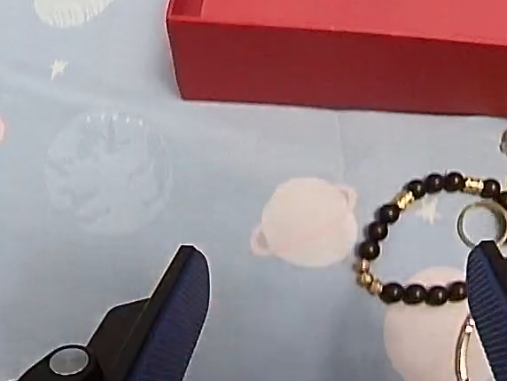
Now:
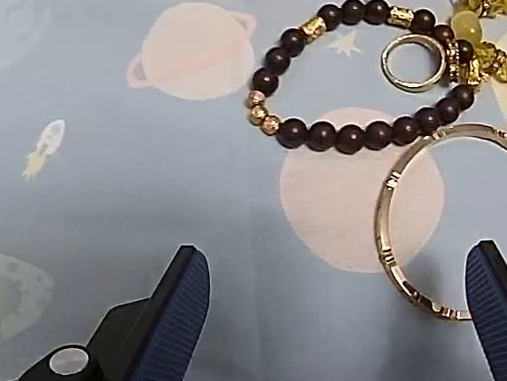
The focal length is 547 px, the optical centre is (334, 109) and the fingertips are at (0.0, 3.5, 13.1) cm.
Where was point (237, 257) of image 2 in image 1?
out of view
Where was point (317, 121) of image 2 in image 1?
[411, 282]
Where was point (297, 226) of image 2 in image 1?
[397, 364]
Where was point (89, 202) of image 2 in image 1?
[228, 351]
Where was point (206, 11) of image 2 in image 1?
[314, 186]
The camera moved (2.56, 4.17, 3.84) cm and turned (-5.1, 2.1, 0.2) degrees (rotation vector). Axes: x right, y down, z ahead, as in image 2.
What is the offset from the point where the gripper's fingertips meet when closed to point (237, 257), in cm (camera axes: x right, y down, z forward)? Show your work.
In image 1: out of view, so can't triangulate
Depth: about 13.9 cm
Right of the camera: about -2.6 cm
Down from the camera: about 3.9 cm
Offset = (right, down, depth) - fingertips = (-2.6, 3.9, 13.9) - (0.0, 3.5, 13.1) = (-2.6, 0.4, 0.8) cm
Is that point where the fingertips would close? maybe
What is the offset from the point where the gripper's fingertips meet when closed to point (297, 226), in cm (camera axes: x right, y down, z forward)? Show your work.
In image 1: (397, 364)
Lens distortion: too large to triangulate
Depth: about 14.5 cm
Right of the camera = (x - centre x) * depth / focal length = (297 - 334) * 14.5 / 547 = -1.0 cm
Down from the camera = (y - centre y) * depth / focal length = (226 - 109) * 14.5 / 547 = 3.1 cm
Offset = (right, down, depth) - fingertips = (-1.0, 3.1, 14.5) - (0.0, 3.5, 13.1) = (-1.0, -0.4, 1.4) cm
Is that point where the fingertips would close? maybe
